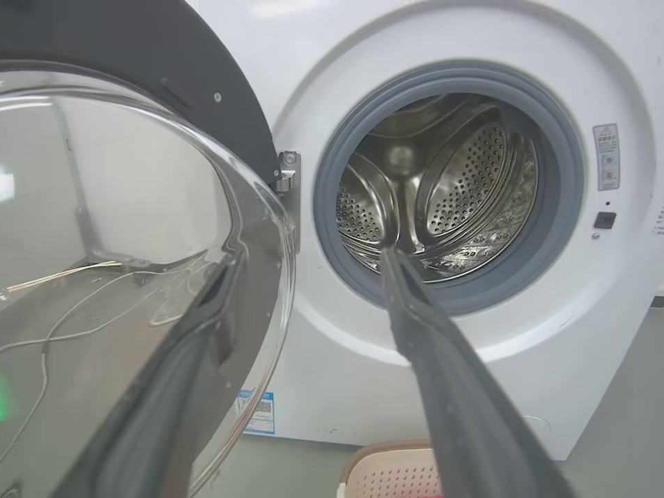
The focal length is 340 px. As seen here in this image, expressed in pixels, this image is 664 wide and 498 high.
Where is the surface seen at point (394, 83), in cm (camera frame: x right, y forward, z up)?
(7.4, 39.4, 19.6)

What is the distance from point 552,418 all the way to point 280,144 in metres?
0.621

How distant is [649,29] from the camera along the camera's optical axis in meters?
0.337

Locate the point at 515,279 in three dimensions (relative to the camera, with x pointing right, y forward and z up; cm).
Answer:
(25.9, 48.5, -4.3)

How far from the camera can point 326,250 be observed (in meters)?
0.487

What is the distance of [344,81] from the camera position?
39.4 centimetres

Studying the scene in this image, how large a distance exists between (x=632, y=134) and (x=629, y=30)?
116 mm

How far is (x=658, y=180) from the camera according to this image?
39.5 cm

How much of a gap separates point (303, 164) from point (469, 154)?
50.7 cm

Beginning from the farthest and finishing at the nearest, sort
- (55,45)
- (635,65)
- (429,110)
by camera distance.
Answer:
(429,110) → (635,65) → (55,45)

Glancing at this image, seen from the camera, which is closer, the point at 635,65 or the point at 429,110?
the point at 635,65

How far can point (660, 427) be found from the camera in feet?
2.342

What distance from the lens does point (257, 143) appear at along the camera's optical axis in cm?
33.9

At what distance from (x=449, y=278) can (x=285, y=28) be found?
0.413m

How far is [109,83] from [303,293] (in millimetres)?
373

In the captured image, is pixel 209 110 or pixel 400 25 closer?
pixel 209 110

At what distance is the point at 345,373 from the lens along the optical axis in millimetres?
552

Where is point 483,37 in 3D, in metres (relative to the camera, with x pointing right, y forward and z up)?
(0.166, 0.363, 0.234)

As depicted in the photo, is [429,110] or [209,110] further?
[429,110]

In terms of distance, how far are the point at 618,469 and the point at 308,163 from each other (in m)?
0.805

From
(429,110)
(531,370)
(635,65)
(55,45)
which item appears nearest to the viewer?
(55,45)

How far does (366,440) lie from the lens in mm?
618

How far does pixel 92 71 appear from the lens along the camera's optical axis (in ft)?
0.629
